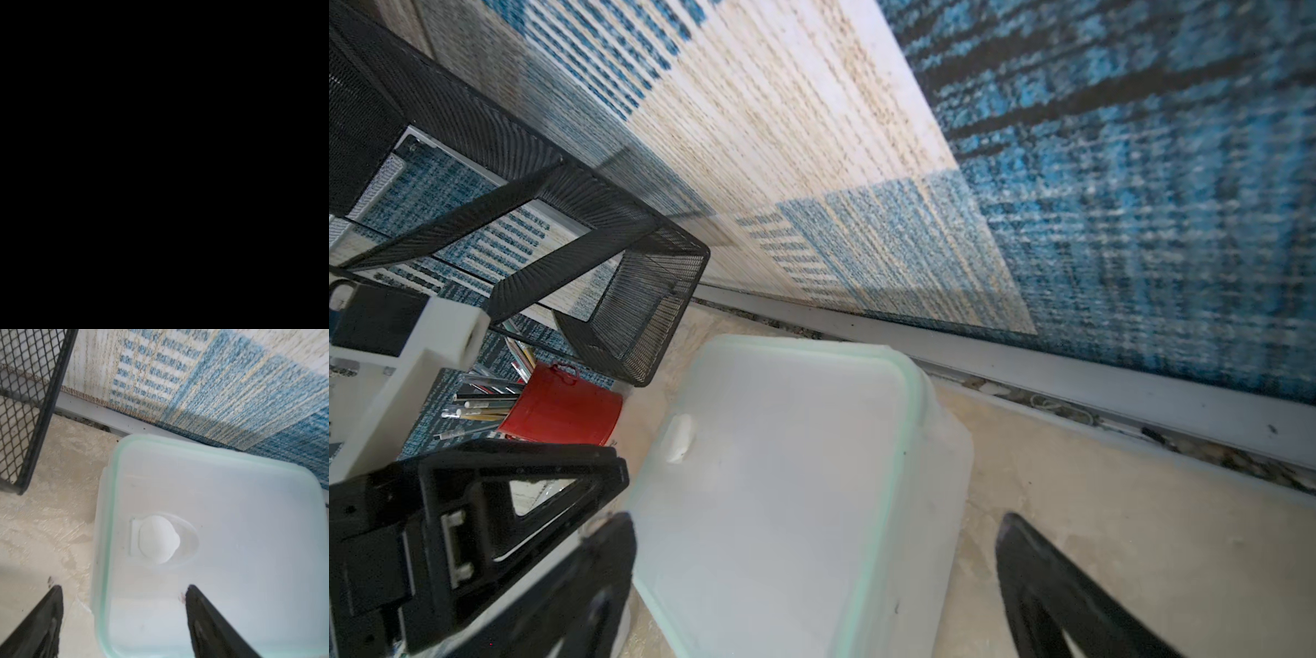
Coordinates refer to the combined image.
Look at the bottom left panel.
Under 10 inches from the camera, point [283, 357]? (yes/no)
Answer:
Yes.
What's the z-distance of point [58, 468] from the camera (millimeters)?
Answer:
166 millimeters.
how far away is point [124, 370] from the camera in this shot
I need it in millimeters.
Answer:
163 millimeters.
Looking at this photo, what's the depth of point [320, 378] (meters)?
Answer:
0.180 meters.
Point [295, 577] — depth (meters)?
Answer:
0.165 meters.
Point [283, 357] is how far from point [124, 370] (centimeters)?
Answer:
12.5 centimeters.
